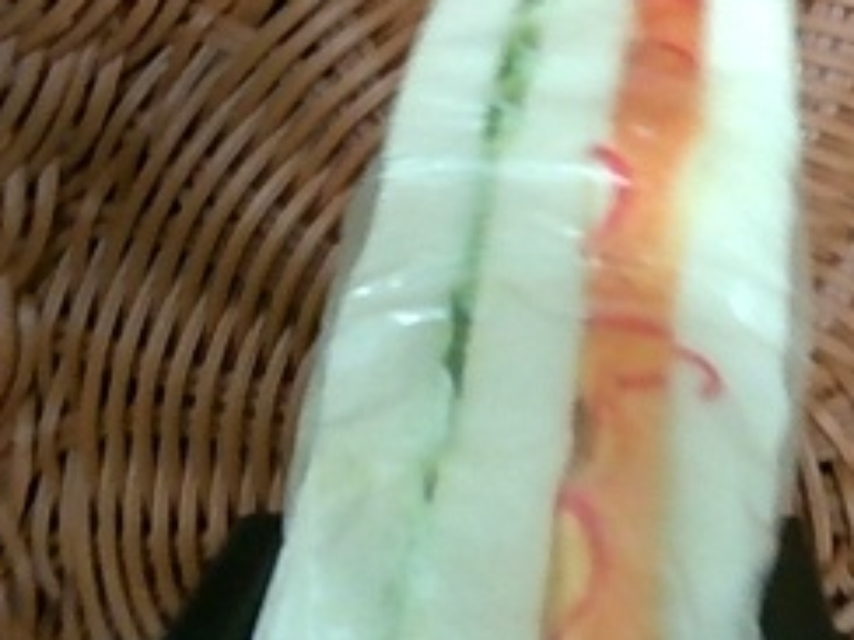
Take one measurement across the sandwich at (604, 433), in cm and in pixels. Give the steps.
True size ~ 5.2 cm
Edges: (303, 411), (792, 448)
Size in pixels = sqrt((792 - 303)**2 + (448 - 411)**2) = 490 px
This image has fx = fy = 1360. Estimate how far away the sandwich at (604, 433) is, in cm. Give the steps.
Depth = focal length * true size / size in pixels = 1360 * 5.2 / 490 = 14.4 cm
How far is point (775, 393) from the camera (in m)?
0.148
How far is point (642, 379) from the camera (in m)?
0.142
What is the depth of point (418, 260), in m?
0.153
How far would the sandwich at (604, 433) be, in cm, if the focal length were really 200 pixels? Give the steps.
Depth = focal length * true size / size in pixels = 200 * 5.2 / 490 = 2.1 cm
